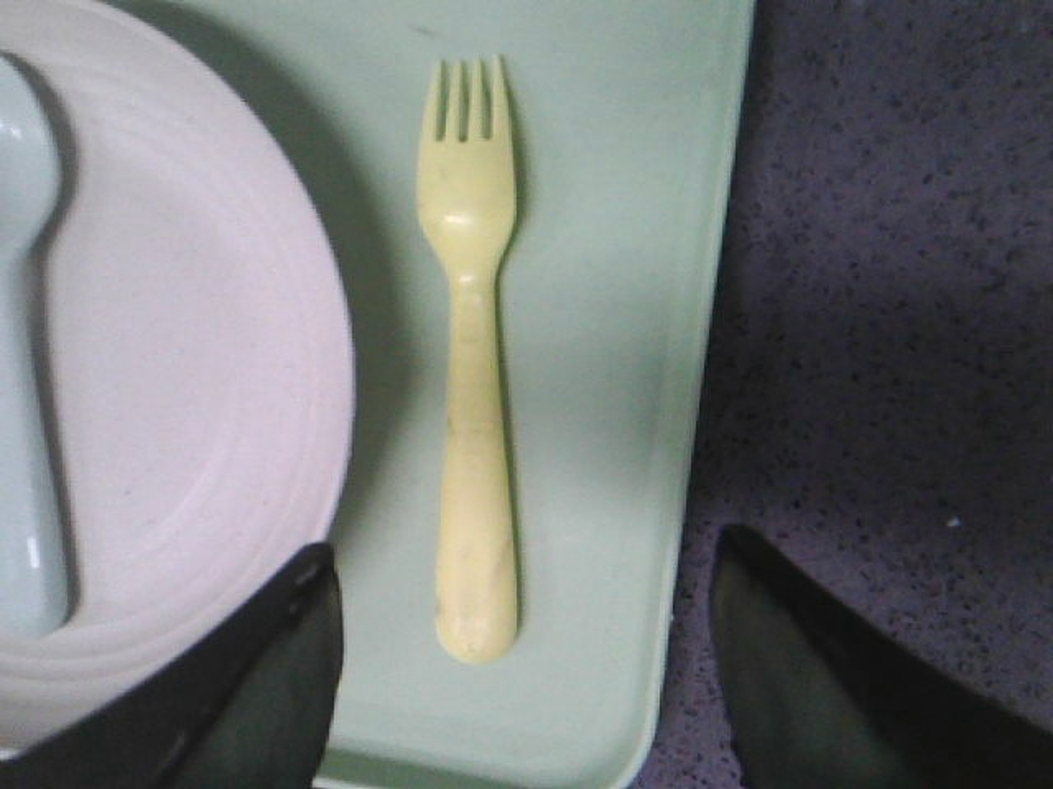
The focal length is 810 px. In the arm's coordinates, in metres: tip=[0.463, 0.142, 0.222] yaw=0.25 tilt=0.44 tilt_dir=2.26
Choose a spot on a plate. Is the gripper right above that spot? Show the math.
Plate: pixel (199, 336)
Where the gripper would land: (612, 508)
Offset right in the image ≈ -0.109 m
Offset up in the image ≈ 0.050 m
Image right, in the arm's axes = (cos(yaw), sin(yaw)) = (cos(0.25), sin(0.25)) = (0.969, 0.247)
Image up, in the arm's axes = (-sin(yaw), cos(yaw)) = (-0.247, 0.969)
Move = offset right × image right + offset up × image up = -0.109 × (0.969, 0.247) + 0.050 × (-0.247, 0.969) = (-0.118, 0.022) m
Goal = tip + move = (0.463, 0.142) + (-0.118, 0.022) = (0.345, 0.164) m
Length of the move = √((-0.118)² + 0.022²) = 0.120 m
Lined up (within 0.02 m)? 0.120 ≥ 0.02, so no
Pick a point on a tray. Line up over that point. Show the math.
Tray: pixel (627, 89)
Where the gripper would land: (612, 508)
Offset right in the image ≈ 0.008 m
Offset up in the image ≈ 0.107 m
Image right, in the arm's axes = (cos(yaw), sin(yaw)) = (cos(0.25), sin(0.25)) = (0.969, 0.247)
Image up, in the arm's axes = (-sin(yaw), cos(yaw)) = (-0.247, 0.969)
Move = offset right × image right + offset up × image up = 0.008 × (0.969, 0.247) + 0.107 × (-0.247, 0.969) = (-0.019, 0.106) m
Goal = tip + move = (0.463, 0.142) + (-0.019, 0.106) = (0.444, 0.248) m
Length of the move = √((-0.019)² + 0.106²) = 0.108 m
Lined up before the move (within 0.02 m)? 0.108 ≥ 0.02, so no
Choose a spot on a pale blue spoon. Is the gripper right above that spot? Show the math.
Pale blue spoon: pixel (35, 574)
Where the gripper would land: (612, 508)
Offset right in the image ≈ -0.154 m
Offset up in the image ≈ -0.013 m
Image right, in the arm's axes = (cos(yaw), sin(yaw)) = (cos(0.25), sin(0.25)) = (0.969, 0.247)
Image up, in the arm's axes = (-sin(yaw), cos(yaw)) = (-0.247, 0.969)
Move = offset right × image right + offset up × image up = -0.154 × (0.969, 0.247) + (-0.013) × (-0.247, 0.969) = (-0.146, -0.051) m
Goal = tip + move = (0.463, 0.142) + (-0.146, -0.051) = (0.317, 0.091) m
Length of the move = √((-0.146)² + (-0.051)²) = 0.155 m
Lined up (within 0.02 m)? 0.155 ≥ 0.02, so no
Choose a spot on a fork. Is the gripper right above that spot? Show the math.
Fork: pixel (466, 173)
Where the gripper would land: (612, 508)
Offset right in the image ≈ -0.033 m
Offset up in the image ≈ 0.088 m
Image right, in the arm's axes = (cos(yaw), sin(yaw)) = (cos(0.25), sin(0.25)) = (0.969, 0.247)
Image up, in the arm's axes = (-sin(yaw), cos(yaw)) = (-0.247, 0.969)
Move = offset right × image right + offset up × image up = -0.033 × (0.969, 0.247) + 0.088 × (-0.247, 0.969) = (-0.054, 0.077) m
Goal = tip + move = (0.463, 0.142) + (-0.054, 0.077) = (0.409, 0.219) m
Length of the move = √((-0.054)² + 0.077²) = 0.094 m
Lined up (within 0.02 m)? 0.094 ≥ 0.02, so no
